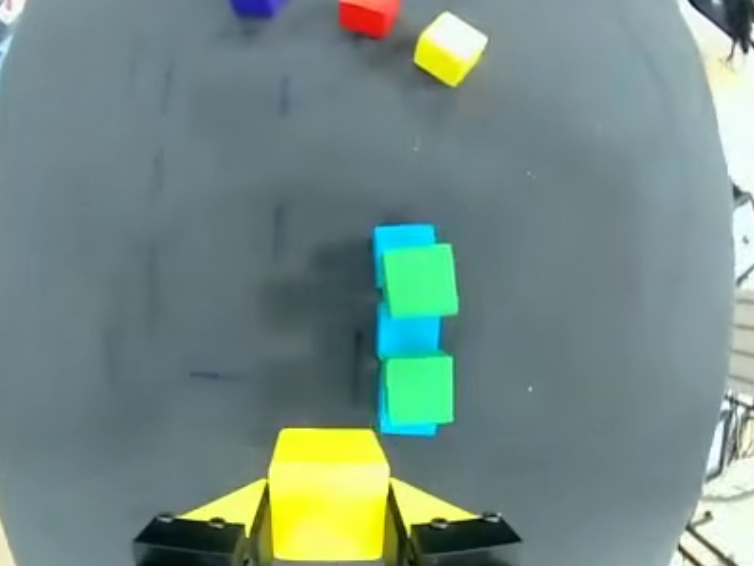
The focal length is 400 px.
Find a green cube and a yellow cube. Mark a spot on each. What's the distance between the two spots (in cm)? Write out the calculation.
Green cube: at (419, 274), depth ≈ 16.5 cm
Yellow cube: at (449, 48), depth ≈ 17.7 cm
Gap in the image plane ≈ 14.2 cm
Depth gap = 17.7 - 16.5 = 1.2 cm
Straight-line distance = √(gap in the image plane² + depth gap²) = √(14.2² + 1.2²) = 14.3 cm
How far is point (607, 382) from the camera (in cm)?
22.1
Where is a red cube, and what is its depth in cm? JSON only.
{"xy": [370, 0], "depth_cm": 17.6}
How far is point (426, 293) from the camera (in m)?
0.166
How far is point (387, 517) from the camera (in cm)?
9.5
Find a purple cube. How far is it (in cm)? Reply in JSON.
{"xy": [247, 0], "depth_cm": 19.1}
